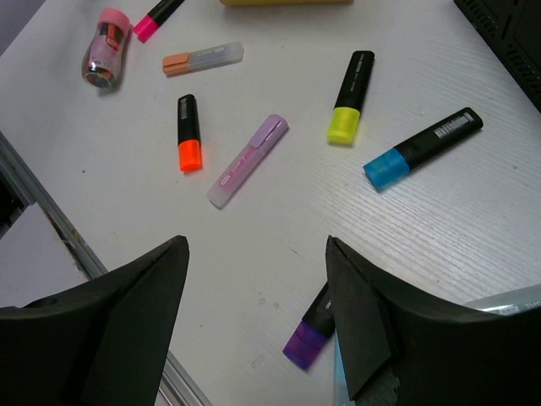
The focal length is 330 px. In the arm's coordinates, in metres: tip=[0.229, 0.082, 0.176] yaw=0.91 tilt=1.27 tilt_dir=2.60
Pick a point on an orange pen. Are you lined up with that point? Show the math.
Orange pen: pixel (188, 118)
Where the gripper would land if it went straight down: (327, 289)
Offset right in the picture ≈ -0.155 m
Offset up in the picture ≈ 0.205 m
Picture right, in the arm's axes = (cos(yaw), sin(yaw)) = (cos(0.91), sin(0.91)) = (0.614, 0.790)
Picture up, in the arm's axes = (-sin(yaw), cos(yaw)) = (-0.790, 0.614)
Move = offset right × picture right + offset up × picture up = -0.155 × (0.614, 0.790) + 0.205 × (-0.790, 0.614) = (-0.257, 0.003) m
New position = tip + move = (0.229, 0.082) + (-0.257, 0.003) = (-0.028, 0.085) m
Length of the move = √((-0.257)² + 0.003²) = 0.257 m
Lined up (within 0.02 m)? 0.257 ≥ 0.02, so no
